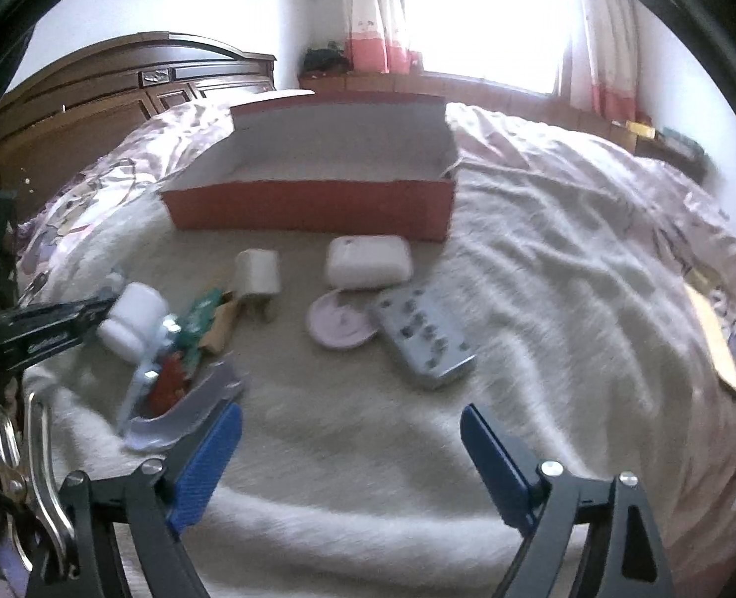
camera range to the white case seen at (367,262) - 8 in.
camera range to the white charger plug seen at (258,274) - 7 in.
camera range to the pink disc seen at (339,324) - 7 in.
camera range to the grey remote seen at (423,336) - 6 in.
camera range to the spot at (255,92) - 57 in.
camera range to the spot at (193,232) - 10 in.
